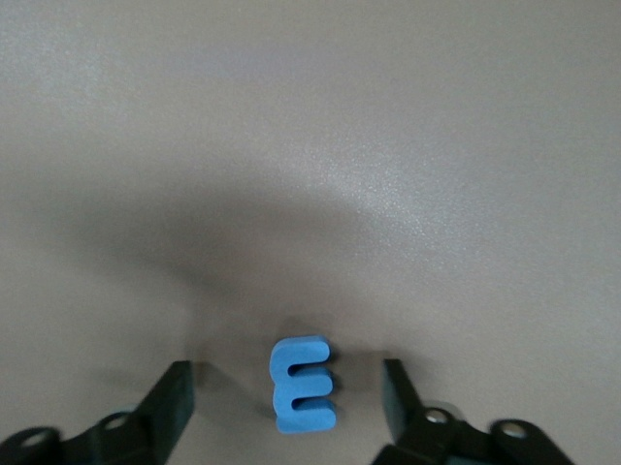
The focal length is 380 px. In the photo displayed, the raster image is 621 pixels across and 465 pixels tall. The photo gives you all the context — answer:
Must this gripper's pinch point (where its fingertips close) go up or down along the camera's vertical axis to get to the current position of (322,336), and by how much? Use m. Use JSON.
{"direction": "up", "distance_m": 0.018}

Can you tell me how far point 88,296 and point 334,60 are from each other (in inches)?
5.23

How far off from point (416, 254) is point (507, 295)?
4.2cm

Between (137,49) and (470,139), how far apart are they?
0.431 feet

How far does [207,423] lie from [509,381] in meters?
0.13

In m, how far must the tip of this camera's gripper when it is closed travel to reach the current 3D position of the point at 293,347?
0.02

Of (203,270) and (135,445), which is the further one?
(203,270)

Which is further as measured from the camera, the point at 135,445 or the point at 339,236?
the point at 339,236

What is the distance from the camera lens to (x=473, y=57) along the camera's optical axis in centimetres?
14.3

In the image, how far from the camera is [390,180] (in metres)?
0.15

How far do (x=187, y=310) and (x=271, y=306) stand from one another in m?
0.03

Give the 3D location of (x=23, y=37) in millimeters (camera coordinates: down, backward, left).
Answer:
(-72, -137, 106)

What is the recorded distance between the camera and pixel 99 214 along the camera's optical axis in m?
0.14

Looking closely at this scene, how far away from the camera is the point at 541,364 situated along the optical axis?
15.4 centimetres

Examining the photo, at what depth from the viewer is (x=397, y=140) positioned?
0.14m

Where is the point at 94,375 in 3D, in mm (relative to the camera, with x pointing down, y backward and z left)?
(57, -150, 88)

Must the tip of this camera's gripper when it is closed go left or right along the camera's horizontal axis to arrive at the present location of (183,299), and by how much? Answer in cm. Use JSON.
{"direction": "left", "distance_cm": 4.0}

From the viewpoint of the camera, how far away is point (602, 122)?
146 millimetres

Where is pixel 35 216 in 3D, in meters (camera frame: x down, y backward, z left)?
(-0.007, -0.144, 0.107)

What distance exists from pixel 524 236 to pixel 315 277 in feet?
0.28

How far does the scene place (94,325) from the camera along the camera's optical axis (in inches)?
5.84

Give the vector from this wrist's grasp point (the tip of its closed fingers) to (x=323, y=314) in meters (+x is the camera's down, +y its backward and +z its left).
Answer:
(-0.027, 0.013, -0.015)

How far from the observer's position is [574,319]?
153 mm

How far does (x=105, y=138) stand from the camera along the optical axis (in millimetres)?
143
